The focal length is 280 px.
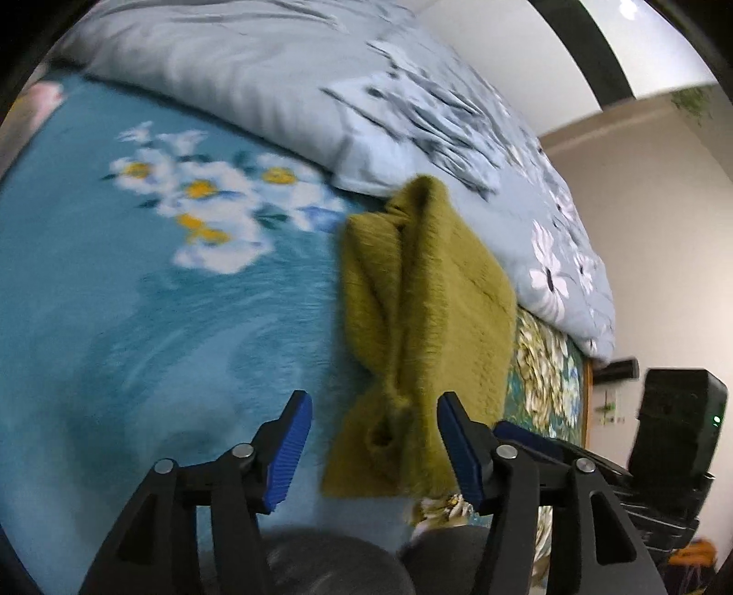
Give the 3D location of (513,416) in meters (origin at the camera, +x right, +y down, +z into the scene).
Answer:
(0.233, 0.158, 0.397)

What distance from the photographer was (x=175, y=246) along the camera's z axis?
0.164m

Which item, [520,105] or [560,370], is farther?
[520,105]

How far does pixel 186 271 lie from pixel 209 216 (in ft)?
0.157

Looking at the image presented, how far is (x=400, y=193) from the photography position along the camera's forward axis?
0.247m

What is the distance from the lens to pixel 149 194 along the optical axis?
15.0 centimetres

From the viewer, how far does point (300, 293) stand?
217mm

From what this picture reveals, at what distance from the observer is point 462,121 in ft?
1.025

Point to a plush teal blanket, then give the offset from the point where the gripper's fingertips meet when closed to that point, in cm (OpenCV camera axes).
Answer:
[138,321], offset (-15.6, -3.4, 1.0)

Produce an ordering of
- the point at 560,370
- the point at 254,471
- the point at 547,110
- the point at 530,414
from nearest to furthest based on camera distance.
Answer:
1. the point at 254,471
2. the point at 530,414
3. the point at 560,370
4. the point at 547,110

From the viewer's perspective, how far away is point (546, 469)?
0.225 feet

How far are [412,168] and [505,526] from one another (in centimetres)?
31.5

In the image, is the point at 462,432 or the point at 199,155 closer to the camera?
the point at 462,432

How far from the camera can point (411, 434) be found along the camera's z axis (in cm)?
16.0

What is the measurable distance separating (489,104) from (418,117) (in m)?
0.619

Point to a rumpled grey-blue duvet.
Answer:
(284, 78)

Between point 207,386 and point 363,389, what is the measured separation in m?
0.129

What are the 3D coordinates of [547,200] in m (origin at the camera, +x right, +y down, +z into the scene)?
(0.556, -0.378, 0.700)

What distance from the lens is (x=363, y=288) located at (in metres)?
0.235
